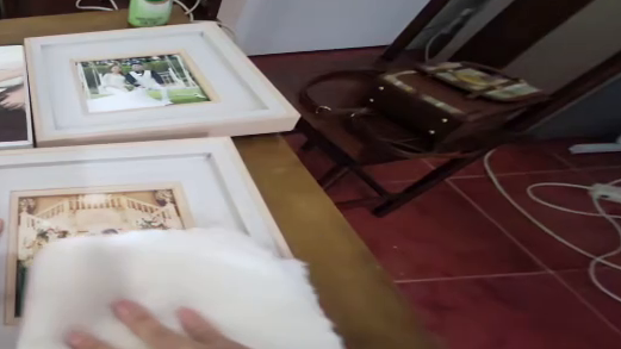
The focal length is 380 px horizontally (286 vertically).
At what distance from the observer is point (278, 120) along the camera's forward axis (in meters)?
0.444

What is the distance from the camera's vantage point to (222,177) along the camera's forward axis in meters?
0.345

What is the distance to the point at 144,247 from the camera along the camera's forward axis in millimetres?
238

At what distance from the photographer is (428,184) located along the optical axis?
4.932 ft

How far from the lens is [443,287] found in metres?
1.479

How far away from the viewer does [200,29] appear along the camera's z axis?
0.553m

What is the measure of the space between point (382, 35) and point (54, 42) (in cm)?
169.8

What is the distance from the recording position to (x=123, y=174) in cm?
31.7

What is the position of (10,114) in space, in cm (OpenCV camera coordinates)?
(-26.1, -9.0, 31.6)

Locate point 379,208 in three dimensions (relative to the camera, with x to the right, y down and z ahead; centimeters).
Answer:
(18.4, 13.9, 151.0)

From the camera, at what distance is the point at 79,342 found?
18.7 cm

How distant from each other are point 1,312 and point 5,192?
13.3 centimetres

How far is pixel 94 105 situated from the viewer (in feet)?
1.285

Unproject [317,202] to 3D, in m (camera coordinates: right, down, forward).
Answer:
(0.008, 0.033, 0.406)
